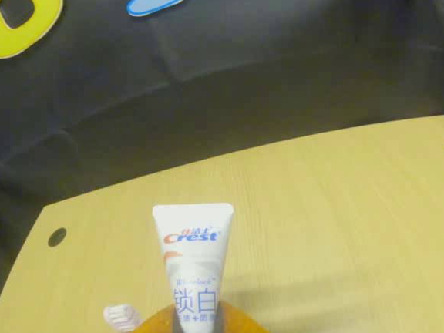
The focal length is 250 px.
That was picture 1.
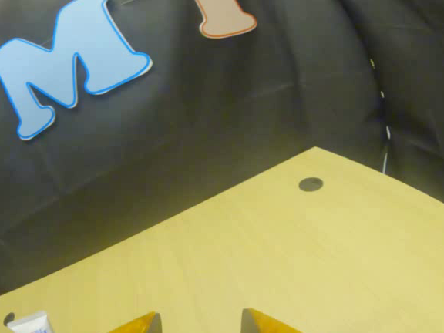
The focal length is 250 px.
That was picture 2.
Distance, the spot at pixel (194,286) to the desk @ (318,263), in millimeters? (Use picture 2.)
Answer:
193 millimetres.
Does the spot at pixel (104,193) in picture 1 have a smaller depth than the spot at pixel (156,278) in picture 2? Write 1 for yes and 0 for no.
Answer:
0
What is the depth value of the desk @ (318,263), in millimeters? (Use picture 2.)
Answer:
326 millimetres.
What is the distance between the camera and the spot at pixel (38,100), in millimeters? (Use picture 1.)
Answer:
469 millimetres.
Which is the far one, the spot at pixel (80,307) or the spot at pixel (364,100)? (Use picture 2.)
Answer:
The spot at pixel (364,100).
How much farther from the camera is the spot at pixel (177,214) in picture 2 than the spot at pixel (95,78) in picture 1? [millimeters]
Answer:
165 millimetres.
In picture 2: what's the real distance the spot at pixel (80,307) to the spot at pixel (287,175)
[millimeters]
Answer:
575 millimetres.
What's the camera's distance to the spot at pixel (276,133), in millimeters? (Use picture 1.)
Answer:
533 millimetres.
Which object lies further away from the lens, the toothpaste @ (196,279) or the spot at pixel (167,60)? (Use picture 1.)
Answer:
The spot at pixel (167,60).
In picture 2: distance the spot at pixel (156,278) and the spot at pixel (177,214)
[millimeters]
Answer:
245 millimetres.
